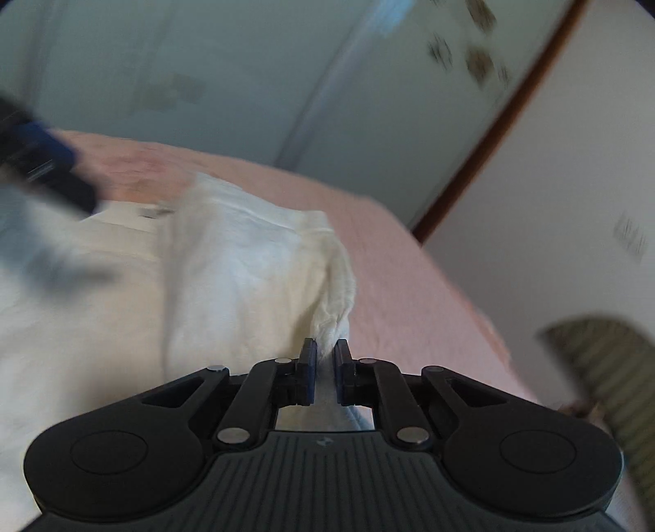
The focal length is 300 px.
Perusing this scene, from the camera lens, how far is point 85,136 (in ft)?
0.855

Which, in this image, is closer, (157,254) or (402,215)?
(157,254)

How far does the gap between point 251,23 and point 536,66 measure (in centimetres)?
126.7

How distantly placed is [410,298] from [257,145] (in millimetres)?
636

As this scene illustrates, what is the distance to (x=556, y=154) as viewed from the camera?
0.949m

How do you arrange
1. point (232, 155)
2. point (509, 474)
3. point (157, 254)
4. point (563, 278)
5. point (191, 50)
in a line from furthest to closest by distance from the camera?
1. point (563, 278)
2. point (232, 155)
3. point (191, 50)
4. point (157, 254)
5. point (509, 474)

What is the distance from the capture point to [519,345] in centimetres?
106.0

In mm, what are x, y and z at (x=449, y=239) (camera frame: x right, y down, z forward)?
(588, -180, 1369)

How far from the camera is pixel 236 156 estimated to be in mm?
801

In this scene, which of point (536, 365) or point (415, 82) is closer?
point (415, 82)

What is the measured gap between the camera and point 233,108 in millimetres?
685

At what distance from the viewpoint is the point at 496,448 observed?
4.8 centimetres

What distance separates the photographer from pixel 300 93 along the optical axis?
73.6cm

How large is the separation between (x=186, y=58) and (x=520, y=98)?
1.340 meters

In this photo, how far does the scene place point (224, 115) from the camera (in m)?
0.690

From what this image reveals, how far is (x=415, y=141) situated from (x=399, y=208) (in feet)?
1.122

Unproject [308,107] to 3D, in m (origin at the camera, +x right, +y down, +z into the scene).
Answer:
(-0.048, -0.480, 0.778)

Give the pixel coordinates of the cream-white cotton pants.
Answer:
[229,278]
